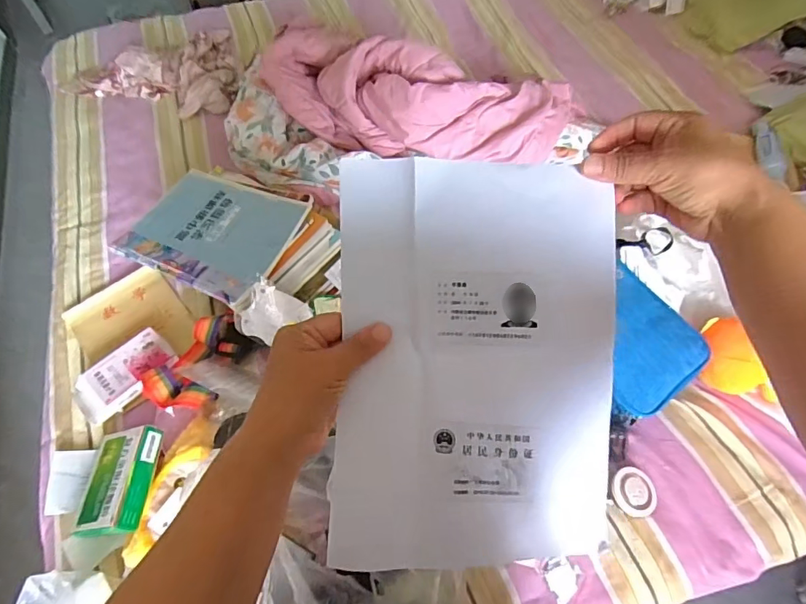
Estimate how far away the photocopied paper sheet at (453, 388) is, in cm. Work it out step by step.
Edge pixels: (466, 162), (466, 568)
Real size: about 30.0 cm
Size in pixels = 568 - 162 = 406 px
Focal length: about 490 px
Depth = focal length * real size / size in pixels = 490 * 30.0 / 406 = 36.2 cm
